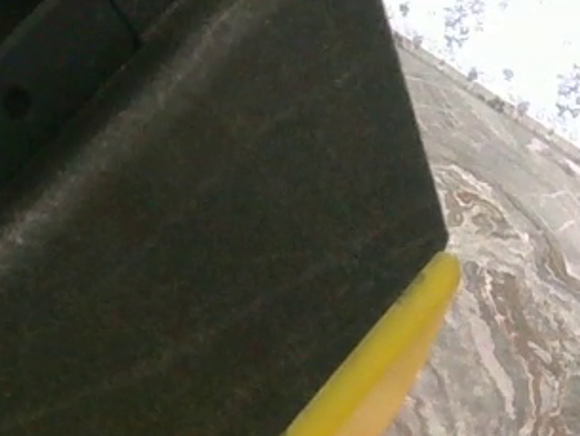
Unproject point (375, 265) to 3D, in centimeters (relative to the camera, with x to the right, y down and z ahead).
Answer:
(0.8, 0.5, 7.2)

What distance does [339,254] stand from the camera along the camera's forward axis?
7.0cm

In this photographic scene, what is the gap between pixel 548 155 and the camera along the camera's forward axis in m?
0.62

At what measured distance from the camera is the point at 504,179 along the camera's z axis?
0.58m

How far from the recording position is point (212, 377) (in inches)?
2.52

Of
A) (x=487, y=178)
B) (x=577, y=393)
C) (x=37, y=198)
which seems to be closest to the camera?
(x=37, y=198)

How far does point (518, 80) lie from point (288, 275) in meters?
0.65

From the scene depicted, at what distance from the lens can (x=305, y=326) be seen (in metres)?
0.07

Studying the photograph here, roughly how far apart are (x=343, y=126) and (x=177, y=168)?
0.02 meters

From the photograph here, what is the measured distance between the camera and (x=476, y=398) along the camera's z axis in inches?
15.91

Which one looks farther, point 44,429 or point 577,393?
point 577,393

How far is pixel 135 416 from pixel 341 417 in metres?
0.02

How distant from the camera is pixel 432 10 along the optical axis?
0.70 meters

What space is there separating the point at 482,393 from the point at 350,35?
37.2cm

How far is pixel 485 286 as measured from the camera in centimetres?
47.7

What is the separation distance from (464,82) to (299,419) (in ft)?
2.12

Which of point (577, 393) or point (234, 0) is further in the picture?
point (577, 393)

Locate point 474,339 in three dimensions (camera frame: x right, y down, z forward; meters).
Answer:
(0.103, 0.070, 0.438)

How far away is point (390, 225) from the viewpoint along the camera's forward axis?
7.2 cm

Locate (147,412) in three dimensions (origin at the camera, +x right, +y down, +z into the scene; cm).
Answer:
(-1.2, 1.7, 6.2)

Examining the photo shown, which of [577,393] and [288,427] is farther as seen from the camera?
[577,393]

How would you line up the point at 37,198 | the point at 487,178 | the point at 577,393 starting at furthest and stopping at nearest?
the point at 487,178
the point at 577,393
the point at 37,198

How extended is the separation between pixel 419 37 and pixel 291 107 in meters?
0.69
